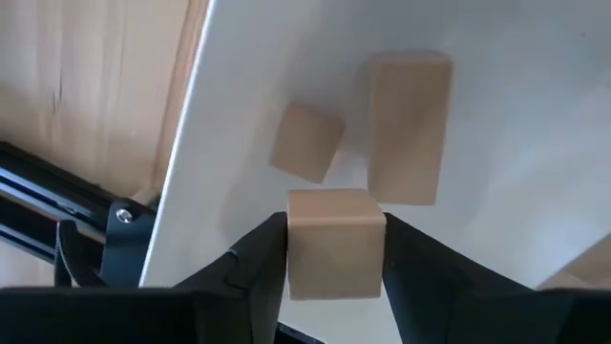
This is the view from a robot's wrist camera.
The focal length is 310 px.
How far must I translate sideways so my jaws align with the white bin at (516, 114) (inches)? Right by 3.4 inches
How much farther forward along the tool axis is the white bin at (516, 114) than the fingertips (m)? Approximately 0.047 metres
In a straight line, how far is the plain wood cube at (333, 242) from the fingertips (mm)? Approximately 17 millimetres
